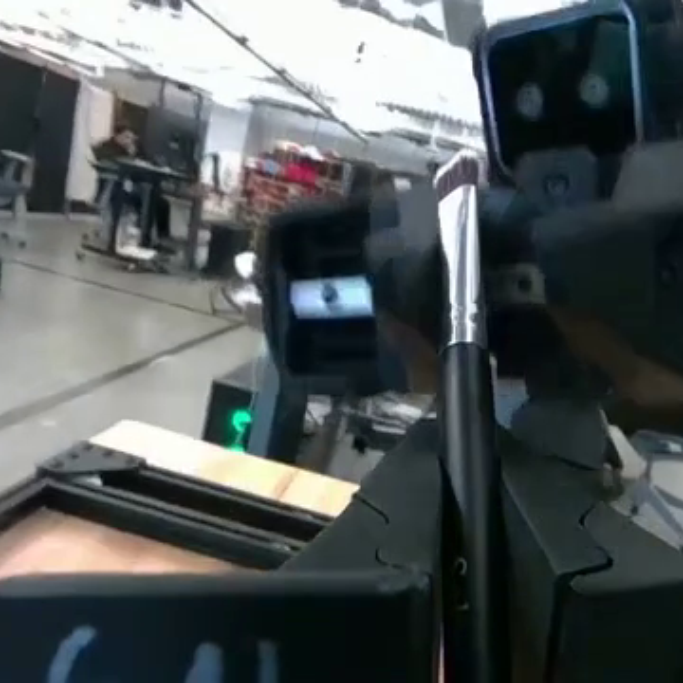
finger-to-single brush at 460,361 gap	0.8 inches
